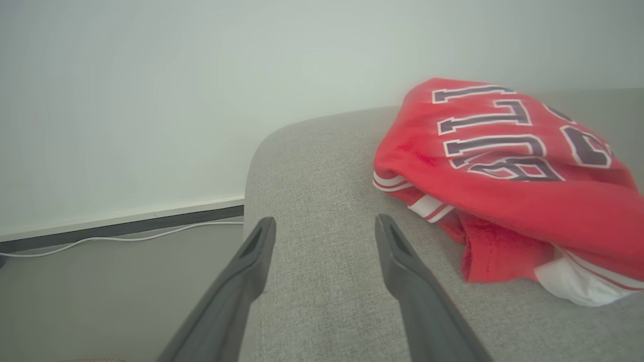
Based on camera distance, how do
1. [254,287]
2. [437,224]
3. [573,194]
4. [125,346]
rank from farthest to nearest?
[125,346]
[437,224]
[573,194]
[254,287]

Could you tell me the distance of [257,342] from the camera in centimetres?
19.1

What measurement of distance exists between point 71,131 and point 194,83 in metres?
0.28

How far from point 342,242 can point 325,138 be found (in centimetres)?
18.2

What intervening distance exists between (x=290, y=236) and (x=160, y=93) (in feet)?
1.45

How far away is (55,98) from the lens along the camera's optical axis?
1.453 ft

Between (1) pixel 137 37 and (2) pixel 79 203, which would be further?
(2) pixel 79 203

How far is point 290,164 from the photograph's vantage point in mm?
323

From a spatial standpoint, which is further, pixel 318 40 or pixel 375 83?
pixel 375 83

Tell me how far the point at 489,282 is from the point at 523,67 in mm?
634

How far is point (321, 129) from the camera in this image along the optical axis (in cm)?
37.1

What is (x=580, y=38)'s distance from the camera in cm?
51.6

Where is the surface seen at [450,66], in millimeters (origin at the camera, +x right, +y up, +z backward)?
(281, 289, -527)

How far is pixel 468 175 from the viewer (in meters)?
0.16

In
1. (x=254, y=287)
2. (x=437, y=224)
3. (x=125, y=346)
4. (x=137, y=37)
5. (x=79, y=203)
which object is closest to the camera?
(x=254, y=287)

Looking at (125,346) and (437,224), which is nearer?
(437,224)

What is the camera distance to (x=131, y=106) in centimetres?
48.2

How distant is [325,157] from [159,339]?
51.8cm

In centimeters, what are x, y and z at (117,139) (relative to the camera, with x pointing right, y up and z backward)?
(-43.4, 13.2, -52.3)

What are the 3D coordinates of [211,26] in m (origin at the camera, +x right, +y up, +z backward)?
(-0.185, 0.295, -0.414)

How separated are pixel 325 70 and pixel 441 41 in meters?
0.24

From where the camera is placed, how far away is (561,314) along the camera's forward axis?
0.15 metres

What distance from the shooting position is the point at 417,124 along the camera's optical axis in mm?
193
